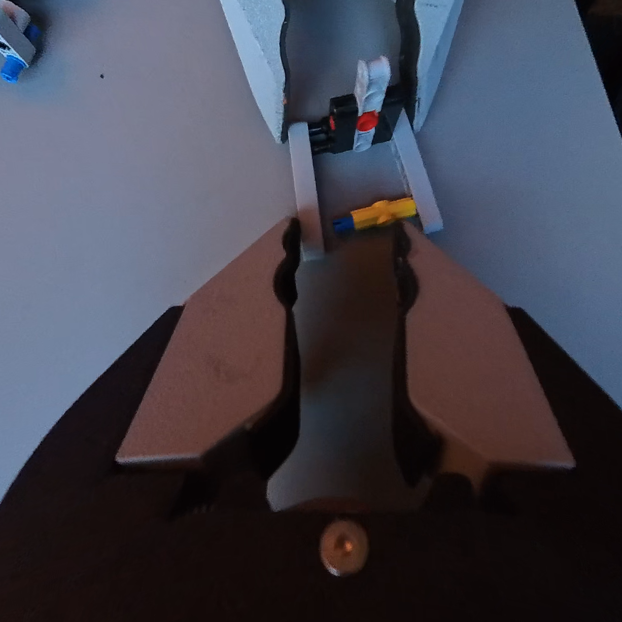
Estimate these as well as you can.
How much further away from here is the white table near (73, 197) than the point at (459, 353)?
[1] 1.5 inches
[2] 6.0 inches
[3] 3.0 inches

[3]

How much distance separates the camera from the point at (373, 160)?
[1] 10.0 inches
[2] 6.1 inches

[2]

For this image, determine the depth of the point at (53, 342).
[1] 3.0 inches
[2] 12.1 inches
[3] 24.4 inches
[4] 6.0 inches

[4]

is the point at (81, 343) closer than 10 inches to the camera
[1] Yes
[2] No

[1]

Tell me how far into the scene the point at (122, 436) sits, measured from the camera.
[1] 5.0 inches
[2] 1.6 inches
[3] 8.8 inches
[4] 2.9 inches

[4]

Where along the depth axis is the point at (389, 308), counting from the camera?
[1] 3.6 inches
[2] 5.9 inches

[2]

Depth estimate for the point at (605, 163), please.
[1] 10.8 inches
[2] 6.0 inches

[2]

